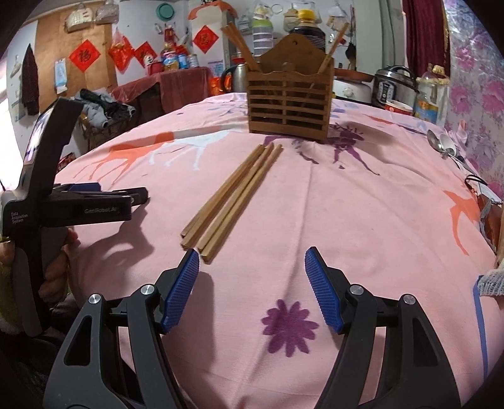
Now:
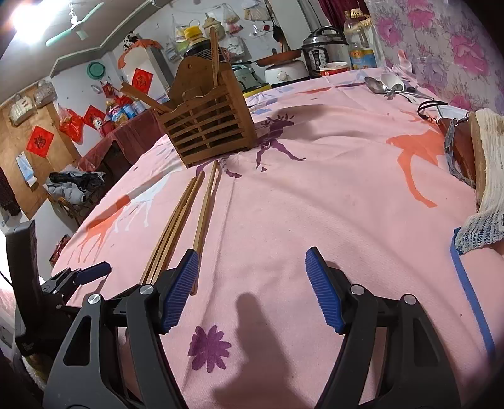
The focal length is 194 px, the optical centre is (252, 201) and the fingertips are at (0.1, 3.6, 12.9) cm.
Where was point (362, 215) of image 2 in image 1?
[424, 238]
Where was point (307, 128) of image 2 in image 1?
[378, 150]
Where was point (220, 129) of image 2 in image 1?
[302, 112]
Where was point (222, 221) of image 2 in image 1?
[304, 198]
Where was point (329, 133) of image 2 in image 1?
[398, 163]
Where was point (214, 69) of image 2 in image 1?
[328, 57]
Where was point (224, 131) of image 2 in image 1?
[304, 116]
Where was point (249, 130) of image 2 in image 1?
[327, 126]
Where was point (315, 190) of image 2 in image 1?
[389, 203]
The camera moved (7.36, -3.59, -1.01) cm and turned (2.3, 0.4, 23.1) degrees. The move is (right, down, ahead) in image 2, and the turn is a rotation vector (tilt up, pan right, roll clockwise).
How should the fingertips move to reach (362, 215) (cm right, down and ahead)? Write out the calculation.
Same point in image 1: (424, 238)
Lens distortion: too large to triangulate
Depth ≈ 13.4 cm
Right of the camera ≈ 8.6 cm
Down from the camera ≈ 1.1 cm
From the fingertips = (right, down, depth) - fingertips = (8.6, 1.1, 13.4) - (0.1, 3.6, 12.9) = (8.5, -2.5, 0.5) cm
Between the fingers? no
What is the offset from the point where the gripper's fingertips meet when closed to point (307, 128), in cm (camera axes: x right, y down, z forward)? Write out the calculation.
Same point in image 1: (378, 150)
Lens distortion: too large to triangulate
Depth ≈ 28.6 cm
Right of the camera ≈ 8.9 cm
Down from the camera ≈ -11.6 cm
From the fingertips = (right, down, depth) - fingertips = (8.9, -11.6, 28.6) - (0.1, 3.6, 12.9) = (8.8, -15.2, 15.7) cm
Between the fingers? no
